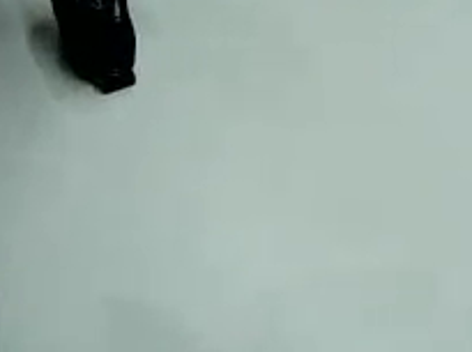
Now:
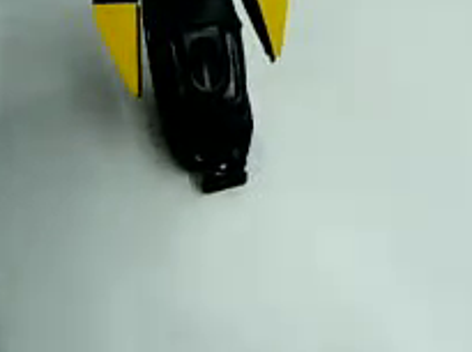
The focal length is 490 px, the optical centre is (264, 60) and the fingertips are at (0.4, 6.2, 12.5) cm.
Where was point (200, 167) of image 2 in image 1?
[98, 77]
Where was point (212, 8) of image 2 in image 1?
out of view
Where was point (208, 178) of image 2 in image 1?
[105, 81]
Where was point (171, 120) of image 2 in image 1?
[71, 41]
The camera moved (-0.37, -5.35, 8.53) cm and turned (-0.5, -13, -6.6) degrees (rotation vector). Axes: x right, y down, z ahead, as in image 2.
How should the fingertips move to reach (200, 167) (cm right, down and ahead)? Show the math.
In image 1: (98, 77)
Lens distortion: small
With the camera's turn undone = (98, 77) rotated by (0.5, 13, 6.6) degrees = (214, 60)
Parallax in y = 60 - 167 = -107 px
Pixels from centre = 60 - 60 = 0 px
Depth = (focal length * move down - pixels from centre * move ahead) / parallax = (490 * (-5.35) - 0 * 8.53) / (-107) = (-2621.5 - 0) / (-107) = -2621.5 / (-107) = 24.5 cm
Right of the camera ≈ -3.3 cm
Down from the camera ≈ 5.5 cm
Offset = (right, down, depth) - fingertips = (-3.3, 5.5, 24.5) - (0.4, 6.2, 12.5) = (-3.7, -0.7, 12.0) cm
If I closed now, would that point be between the fingertips? no
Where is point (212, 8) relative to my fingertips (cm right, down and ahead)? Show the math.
In image 1: out of view, so can't triangulate
Depth by eye ≈ 22.8 cm
Right of the camera = (x - centre x) * depth / focal length = (212 - 264) * 22.8 / 490 = -2.4 cm
Down from the camera = (y - centre y) * depth / focal length = (8 - 60) * 22.8 / 490 = -2.4 cm
Offset = (right, down, depth) - fingertips = (-2.4, -2.4, 22.8) - (0.4, 6.2, 12.5) = (-2.8, -8.6, 10.3) cm
If I closed now, would that point be between the fingertips? no
